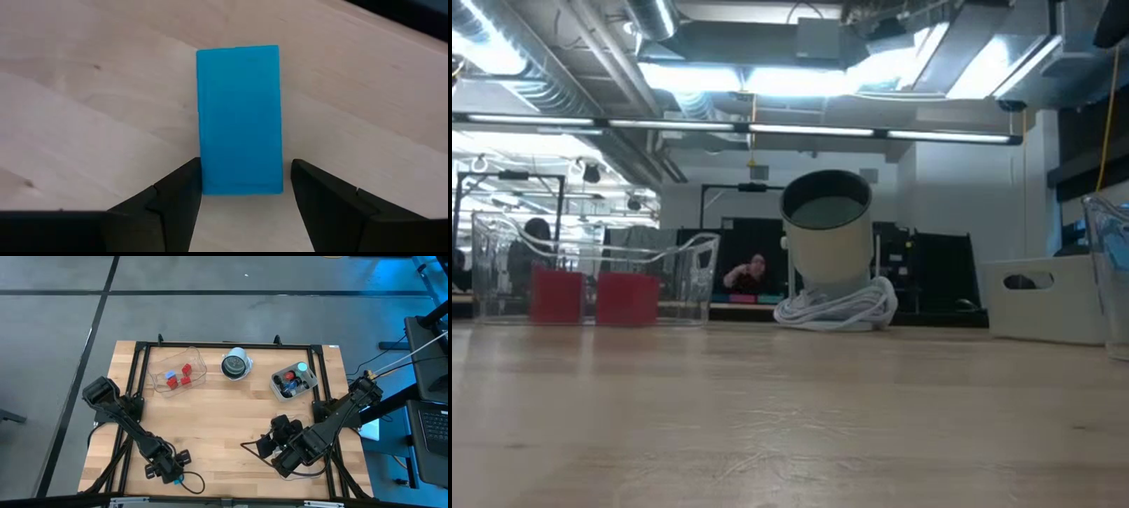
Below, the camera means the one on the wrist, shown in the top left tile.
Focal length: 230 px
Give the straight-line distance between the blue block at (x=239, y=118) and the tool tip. 3 centimeters.
